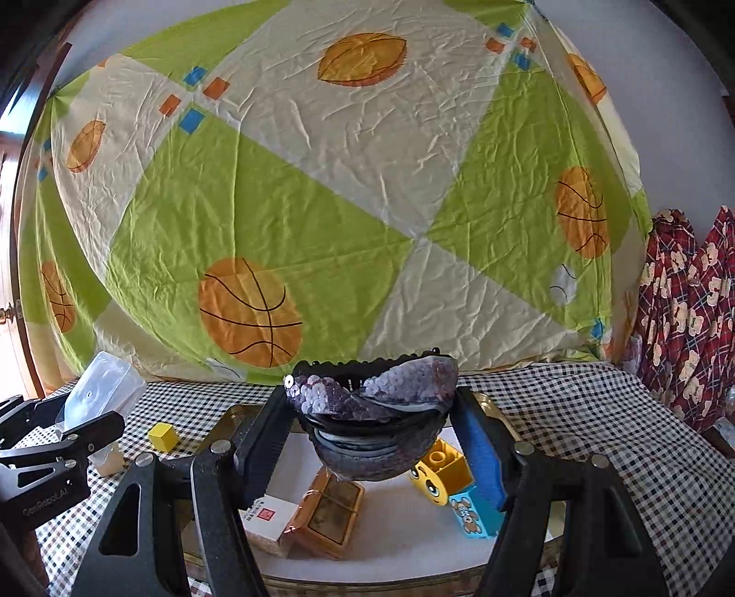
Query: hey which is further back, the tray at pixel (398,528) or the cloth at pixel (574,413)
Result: It would be the cloth.
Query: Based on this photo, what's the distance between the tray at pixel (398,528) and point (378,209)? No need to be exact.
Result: That's roughly 35 cm.
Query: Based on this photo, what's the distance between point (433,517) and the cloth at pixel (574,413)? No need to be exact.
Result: The distance is about 24 cm.
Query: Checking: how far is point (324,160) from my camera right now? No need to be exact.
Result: About 32 cm.
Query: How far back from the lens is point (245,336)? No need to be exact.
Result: 37 cm, roughly.
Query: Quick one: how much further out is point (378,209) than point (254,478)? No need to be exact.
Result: Around 28 cm, I think.
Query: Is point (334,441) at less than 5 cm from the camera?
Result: No
